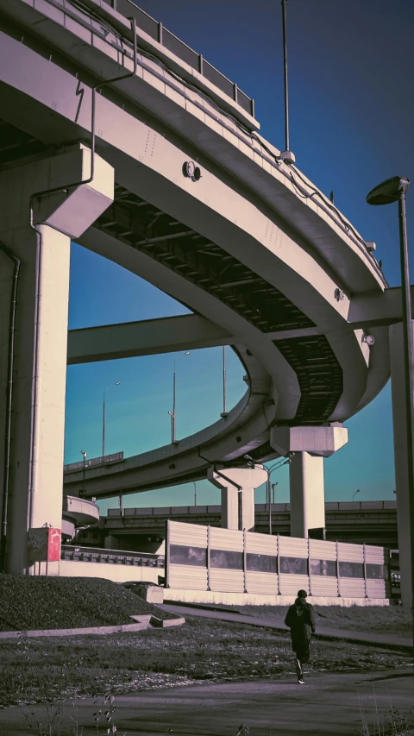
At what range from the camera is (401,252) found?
16.3m

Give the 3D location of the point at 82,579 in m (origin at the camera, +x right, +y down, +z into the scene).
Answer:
(-3.33, 5.64, 22.88)

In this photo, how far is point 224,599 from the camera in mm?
37562

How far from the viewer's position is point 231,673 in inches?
561

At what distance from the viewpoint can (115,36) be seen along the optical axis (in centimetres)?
2341

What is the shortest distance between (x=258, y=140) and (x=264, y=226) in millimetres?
3926

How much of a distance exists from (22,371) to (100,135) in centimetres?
719

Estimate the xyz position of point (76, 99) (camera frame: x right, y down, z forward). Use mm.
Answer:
(-3630, -7452, 23812)

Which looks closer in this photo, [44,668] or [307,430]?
[44,668]

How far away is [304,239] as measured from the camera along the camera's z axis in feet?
117

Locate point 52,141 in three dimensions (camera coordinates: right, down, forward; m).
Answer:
(-4.53, -6.64, 25.09)

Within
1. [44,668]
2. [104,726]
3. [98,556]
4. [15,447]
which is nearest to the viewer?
[104,726]

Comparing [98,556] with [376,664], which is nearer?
[376,664]

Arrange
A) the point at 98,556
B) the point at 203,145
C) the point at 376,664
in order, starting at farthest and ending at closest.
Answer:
the point at 98,556
the point at 203,145
the point at 376,664

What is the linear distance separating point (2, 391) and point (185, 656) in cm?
1059

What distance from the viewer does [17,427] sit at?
2345cm

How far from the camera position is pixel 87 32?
2248 cm

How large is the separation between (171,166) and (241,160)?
8.69 ft

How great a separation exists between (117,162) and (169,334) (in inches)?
741

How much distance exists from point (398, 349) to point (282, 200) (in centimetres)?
1473

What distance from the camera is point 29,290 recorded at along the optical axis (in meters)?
24.1

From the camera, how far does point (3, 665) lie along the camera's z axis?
12.6m
